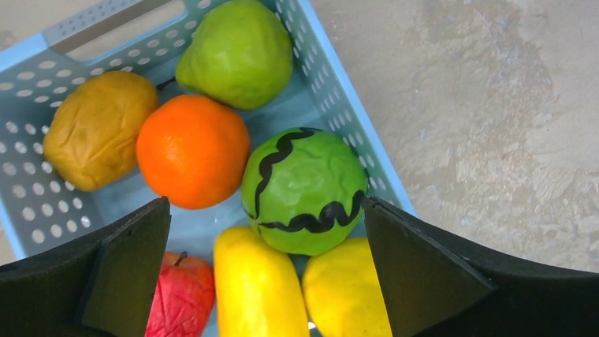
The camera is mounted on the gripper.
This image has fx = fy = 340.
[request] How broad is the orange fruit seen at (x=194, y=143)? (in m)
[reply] 0.068m.
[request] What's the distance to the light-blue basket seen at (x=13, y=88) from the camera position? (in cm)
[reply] 20.9cm.
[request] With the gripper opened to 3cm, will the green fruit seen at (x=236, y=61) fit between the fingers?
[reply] No.
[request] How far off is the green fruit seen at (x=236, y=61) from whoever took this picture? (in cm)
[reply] 20.4cm.
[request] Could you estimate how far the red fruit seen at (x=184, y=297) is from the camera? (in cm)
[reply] 21.3cm.
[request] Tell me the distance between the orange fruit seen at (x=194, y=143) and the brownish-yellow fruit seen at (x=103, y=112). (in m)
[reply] 0.068m.
